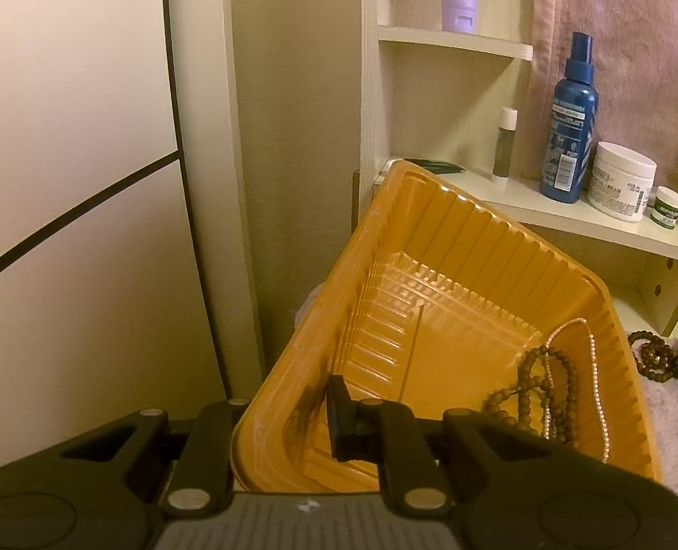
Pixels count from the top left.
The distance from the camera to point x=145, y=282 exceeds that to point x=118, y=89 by 9.7 cm.
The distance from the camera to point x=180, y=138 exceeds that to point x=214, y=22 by 7.4 cm.
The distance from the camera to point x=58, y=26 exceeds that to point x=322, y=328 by 7.8 cm.
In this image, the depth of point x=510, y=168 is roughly 36.8 cm.
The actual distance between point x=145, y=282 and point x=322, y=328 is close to 33.0 cm.
